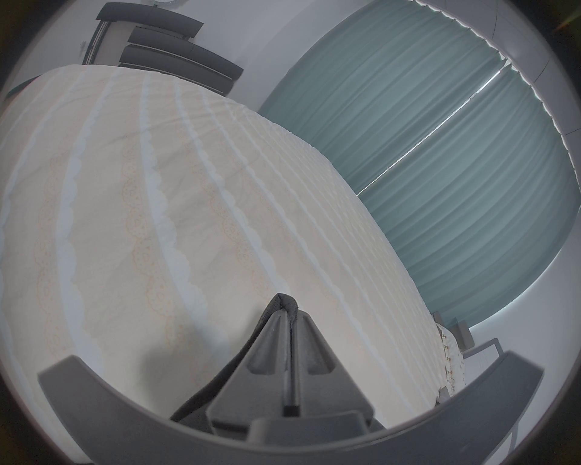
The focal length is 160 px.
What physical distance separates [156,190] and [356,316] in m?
0.280

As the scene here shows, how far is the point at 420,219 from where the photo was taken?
1028 mm

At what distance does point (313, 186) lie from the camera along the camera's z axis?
40.3 centimetres

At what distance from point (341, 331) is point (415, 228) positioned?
132.1 centimetres

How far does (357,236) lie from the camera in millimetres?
422

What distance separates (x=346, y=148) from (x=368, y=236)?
1.097m

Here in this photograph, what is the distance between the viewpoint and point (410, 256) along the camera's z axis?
1.112 meters

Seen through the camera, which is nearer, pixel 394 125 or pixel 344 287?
pixel 344 287

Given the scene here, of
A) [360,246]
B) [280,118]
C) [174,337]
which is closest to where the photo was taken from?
[174,337]

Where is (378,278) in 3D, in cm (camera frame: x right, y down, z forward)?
(22.2, 11.6, 35.4)

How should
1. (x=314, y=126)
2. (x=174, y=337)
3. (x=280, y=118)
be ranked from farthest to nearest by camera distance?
(x=280, y=118) > (x=314, y=126) > (x=174, y=337)

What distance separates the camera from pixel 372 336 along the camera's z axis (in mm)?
198

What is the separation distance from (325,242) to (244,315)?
7.42 inches

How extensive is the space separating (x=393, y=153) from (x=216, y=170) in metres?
1.398

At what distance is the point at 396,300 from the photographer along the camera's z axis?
14.80 inches

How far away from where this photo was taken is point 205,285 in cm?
10.2

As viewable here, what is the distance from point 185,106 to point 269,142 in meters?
0.227

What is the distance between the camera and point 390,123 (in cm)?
100.3

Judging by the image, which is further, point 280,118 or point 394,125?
point 280,118

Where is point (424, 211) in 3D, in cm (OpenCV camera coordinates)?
(106.1, -16.7, 100.3)

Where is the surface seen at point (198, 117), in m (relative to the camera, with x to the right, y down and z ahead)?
(-0.165, -0.207, 0.219)

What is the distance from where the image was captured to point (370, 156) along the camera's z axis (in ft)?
3.824

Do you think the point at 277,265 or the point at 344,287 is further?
the point at 344,287
